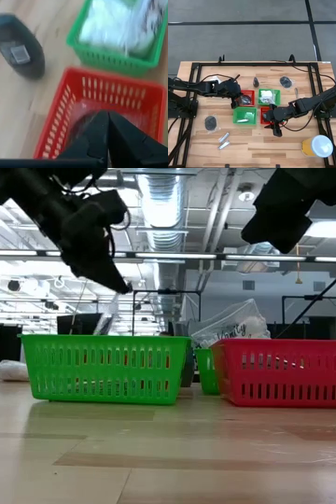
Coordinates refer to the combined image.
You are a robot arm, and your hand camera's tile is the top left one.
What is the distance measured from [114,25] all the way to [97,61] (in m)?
0.052

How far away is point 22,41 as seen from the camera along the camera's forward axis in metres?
0.214

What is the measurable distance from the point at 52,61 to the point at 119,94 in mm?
123

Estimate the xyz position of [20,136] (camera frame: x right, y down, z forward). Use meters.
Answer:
(-0.082, 0.067, 0.251)

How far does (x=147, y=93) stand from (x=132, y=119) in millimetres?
47

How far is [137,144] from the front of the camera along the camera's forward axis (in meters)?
0.066

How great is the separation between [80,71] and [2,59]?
156 mm

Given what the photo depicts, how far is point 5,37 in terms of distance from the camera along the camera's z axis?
0.204 m

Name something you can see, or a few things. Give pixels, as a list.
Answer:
- back green mesh basket (105,60)

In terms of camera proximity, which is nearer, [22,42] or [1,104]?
[22,42]

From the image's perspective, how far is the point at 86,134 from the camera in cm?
7.5

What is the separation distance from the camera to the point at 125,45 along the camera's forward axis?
8.90 inches

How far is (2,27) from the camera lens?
0.193 metres

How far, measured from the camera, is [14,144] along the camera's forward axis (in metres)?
0.246

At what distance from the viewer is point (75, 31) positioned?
0.248 meters

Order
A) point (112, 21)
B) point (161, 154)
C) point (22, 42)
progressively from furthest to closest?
1. point (112, 21)
2. point (22, 42)
3. point (161, 154)

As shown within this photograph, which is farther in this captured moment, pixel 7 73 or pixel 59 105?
pixel 7 73

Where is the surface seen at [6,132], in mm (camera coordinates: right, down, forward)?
(-100, 63, 255)
